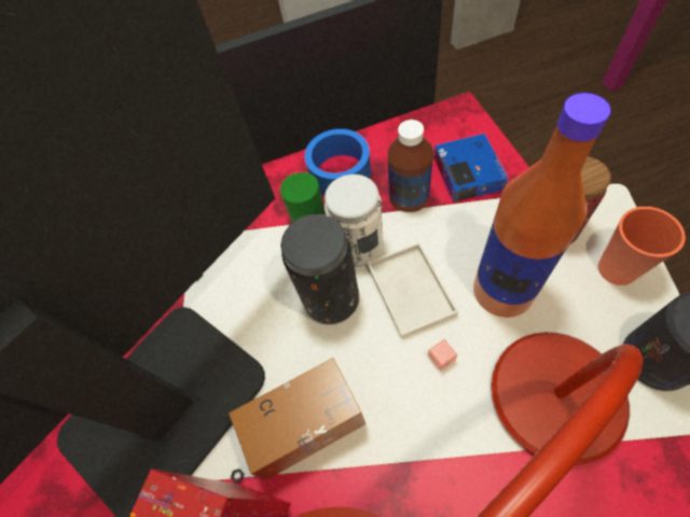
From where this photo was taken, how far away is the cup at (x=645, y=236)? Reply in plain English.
From the lens, the cup at (x=645, y=236) is about 54.2 cm away.

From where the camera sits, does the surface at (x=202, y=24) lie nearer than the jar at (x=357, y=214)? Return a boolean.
true

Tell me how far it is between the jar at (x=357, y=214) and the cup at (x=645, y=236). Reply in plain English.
Straight-line distance, the jar at (x=357, y=214) to the cup at (x=645, y=236): 34.7 cm.

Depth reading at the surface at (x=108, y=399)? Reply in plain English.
The surface at (x=108, y=399) sits 41.2 cm from the camera.

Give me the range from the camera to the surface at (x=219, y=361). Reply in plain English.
Seen from the camera, the surface at (x=219, y=361) lies at a depth of 56.4 cm.

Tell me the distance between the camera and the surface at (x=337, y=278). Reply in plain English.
From the viewpoint of this photo, the surface at (x=337, y=278) is 48.0 cm away.

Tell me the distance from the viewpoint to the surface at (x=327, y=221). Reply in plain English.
The distance between the lens and the surface at (x=327, y=221) is 48.0 cm.

